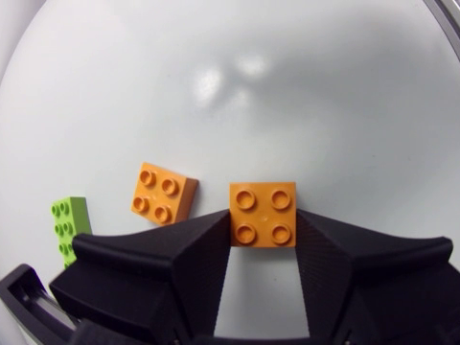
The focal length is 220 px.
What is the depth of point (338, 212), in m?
0.12
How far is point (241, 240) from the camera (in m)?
0.10
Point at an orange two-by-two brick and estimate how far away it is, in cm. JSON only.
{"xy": [263, 203], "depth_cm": 10.3}
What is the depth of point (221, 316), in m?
0.12
